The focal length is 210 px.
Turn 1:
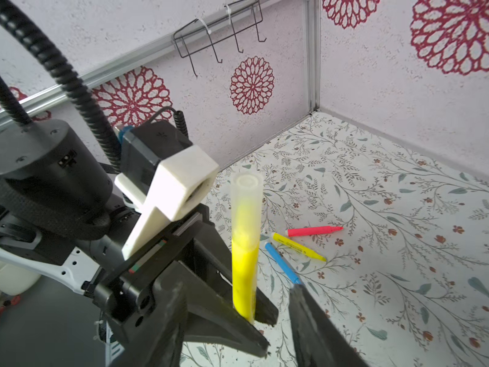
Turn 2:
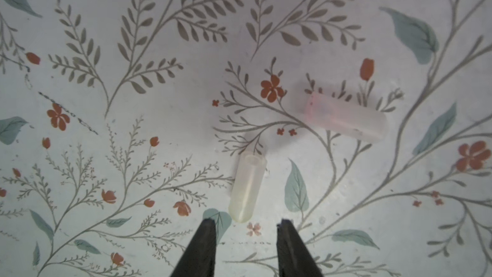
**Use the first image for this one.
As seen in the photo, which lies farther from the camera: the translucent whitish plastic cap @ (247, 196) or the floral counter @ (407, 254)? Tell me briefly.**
The floral counter, I'd say.

